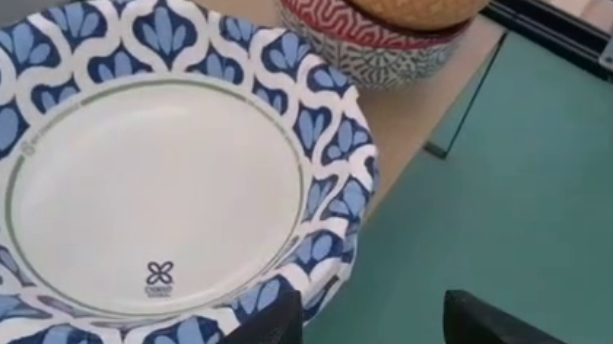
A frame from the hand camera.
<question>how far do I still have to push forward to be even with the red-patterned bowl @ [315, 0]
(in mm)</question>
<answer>168 mm</answer>
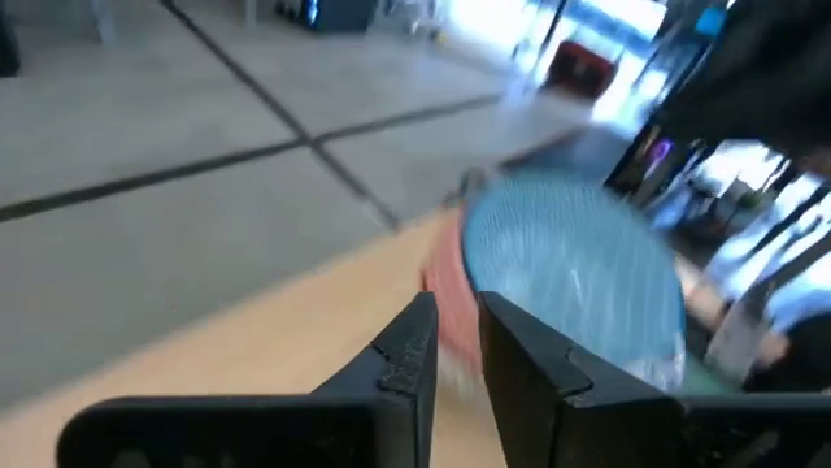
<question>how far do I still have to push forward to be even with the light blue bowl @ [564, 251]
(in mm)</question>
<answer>127 mm</answer>
